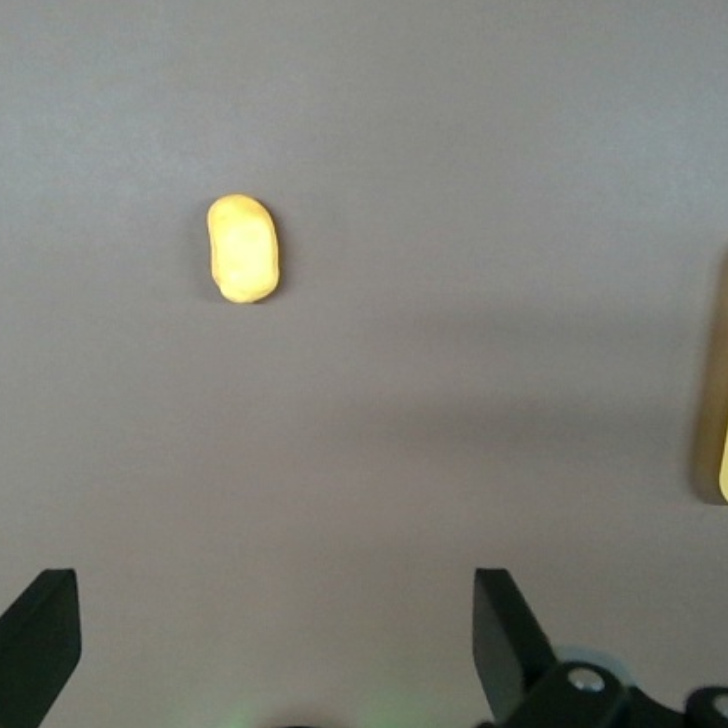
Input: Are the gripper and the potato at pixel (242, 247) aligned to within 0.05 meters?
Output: Nope.
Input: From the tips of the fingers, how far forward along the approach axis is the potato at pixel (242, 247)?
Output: About 0.403 meters.
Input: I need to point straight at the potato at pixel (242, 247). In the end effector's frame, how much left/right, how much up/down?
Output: Left by 0.054 meters, up by 0.120 meters.
